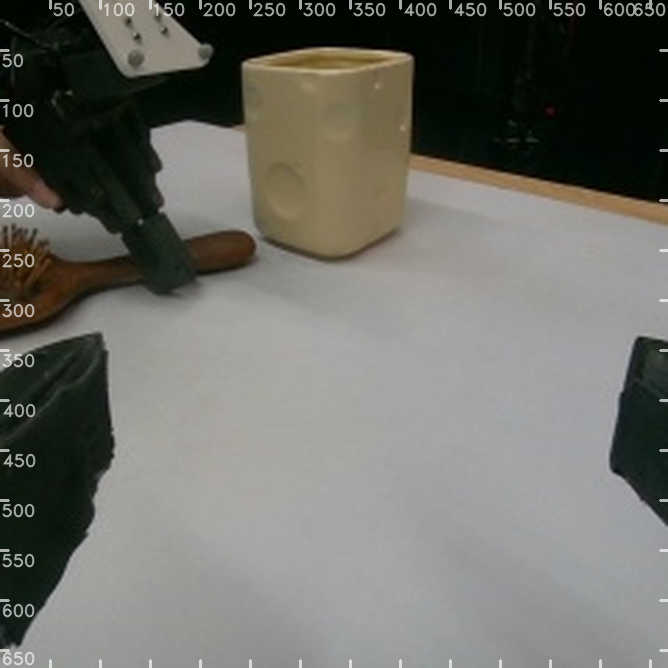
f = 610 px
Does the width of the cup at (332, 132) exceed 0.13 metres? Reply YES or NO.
NO
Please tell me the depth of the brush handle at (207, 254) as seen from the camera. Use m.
0.355 metres
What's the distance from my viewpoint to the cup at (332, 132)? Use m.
0.324 metres
